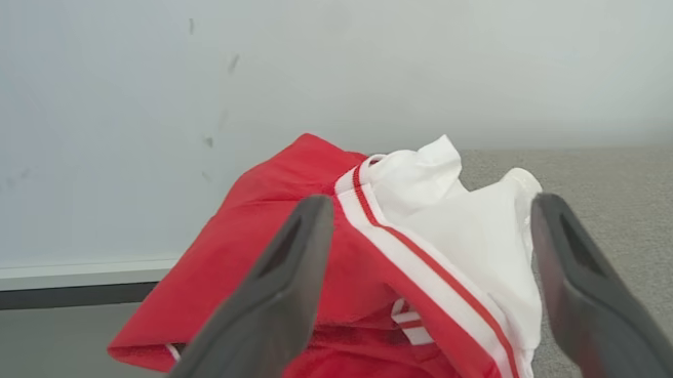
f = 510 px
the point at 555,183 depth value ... 36 centimetres
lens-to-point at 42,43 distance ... 47 centimetres
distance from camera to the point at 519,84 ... 49 centimetres
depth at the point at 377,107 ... 51 centimetres
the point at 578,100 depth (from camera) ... 50 centimetres
